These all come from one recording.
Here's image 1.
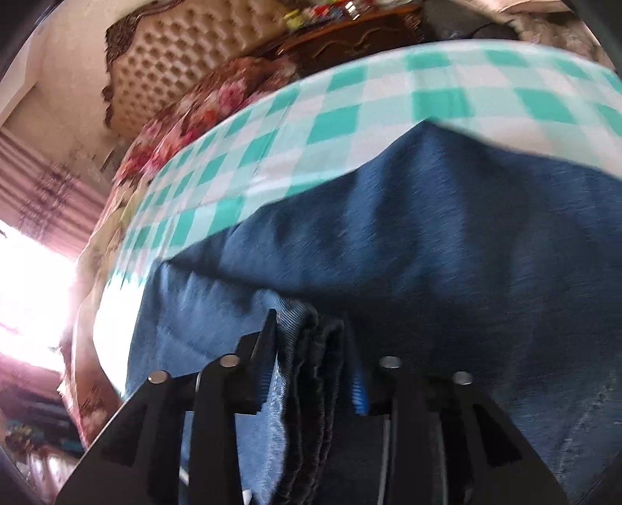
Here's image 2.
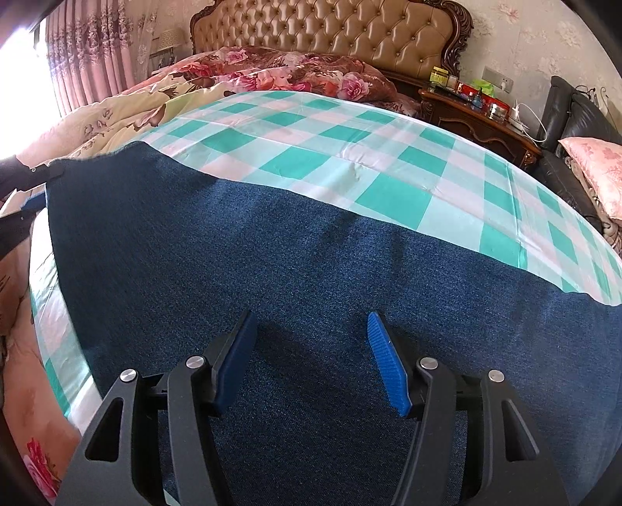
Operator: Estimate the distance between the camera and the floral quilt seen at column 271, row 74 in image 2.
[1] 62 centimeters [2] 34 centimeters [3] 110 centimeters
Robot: 1
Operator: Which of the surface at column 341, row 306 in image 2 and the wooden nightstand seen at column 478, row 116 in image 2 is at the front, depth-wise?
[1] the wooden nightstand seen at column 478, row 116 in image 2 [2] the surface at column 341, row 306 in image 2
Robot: 2
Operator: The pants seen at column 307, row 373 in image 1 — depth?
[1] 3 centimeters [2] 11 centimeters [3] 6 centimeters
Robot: 2
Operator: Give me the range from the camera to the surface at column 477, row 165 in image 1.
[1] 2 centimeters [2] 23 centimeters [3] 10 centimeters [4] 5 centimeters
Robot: 3
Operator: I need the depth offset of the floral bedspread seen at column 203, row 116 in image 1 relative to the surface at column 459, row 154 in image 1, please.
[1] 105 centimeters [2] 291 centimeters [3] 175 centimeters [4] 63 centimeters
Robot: 4
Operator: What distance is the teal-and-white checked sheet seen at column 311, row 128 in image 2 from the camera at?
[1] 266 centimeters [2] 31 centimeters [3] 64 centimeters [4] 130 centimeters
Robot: 2
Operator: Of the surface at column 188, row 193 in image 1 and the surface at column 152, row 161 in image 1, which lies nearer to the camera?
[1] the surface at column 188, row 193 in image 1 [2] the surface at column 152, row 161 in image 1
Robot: 1
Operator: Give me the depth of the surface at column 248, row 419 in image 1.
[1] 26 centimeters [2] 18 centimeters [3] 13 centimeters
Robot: 3
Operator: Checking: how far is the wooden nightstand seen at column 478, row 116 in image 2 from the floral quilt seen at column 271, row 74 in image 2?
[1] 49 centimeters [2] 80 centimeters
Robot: 2
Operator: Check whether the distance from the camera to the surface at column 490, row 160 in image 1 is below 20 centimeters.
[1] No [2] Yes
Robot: 2
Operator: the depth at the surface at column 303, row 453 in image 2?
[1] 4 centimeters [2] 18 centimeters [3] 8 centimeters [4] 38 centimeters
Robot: 3
